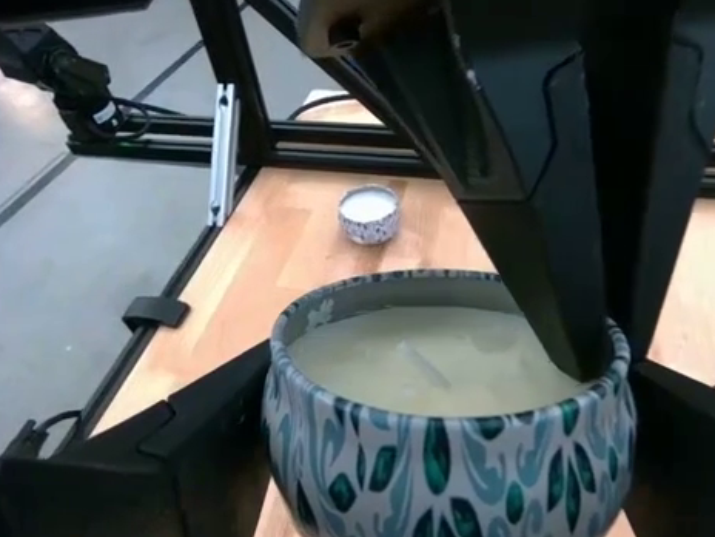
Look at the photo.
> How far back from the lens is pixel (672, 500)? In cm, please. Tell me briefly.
About 7.2 centimetres.
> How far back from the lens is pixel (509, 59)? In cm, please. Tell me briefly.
About 6.2 centimetres.
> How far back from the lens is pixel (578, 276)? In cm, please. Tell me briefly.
About 7.7 centimetres.
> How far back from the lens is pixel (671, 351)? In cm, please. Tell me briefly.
About 37.8 centimetres.
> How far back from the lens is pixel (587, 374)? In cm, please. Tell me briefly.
About 8.4 centimetres.
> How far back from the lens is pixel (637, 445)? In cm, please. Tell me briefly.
About 7.9 centimetres.
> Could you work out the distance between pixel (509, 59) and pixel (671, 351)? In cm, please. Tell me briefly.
About 40.0 centimetres, straight-line.
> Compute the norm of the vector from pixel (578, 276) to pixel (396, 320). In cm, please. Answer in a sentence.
I'd say 3.7 centimetres.
